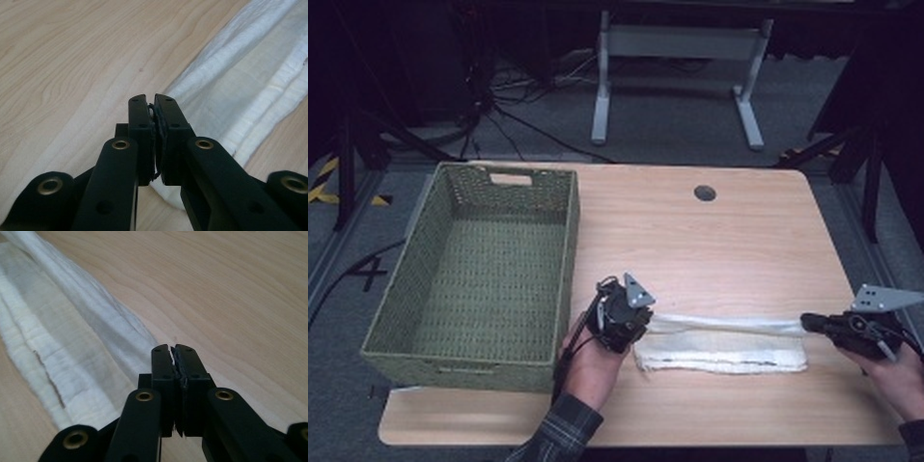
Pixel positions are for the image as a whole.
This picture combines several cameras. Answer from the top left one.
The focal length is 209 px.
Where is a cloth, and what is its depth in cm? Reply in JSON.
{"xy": [259, 72], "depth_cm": 19.7}
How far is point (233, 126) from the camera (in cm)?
17.3
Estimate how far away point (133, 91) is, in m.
0.190
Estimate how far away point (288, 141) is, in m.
0.167
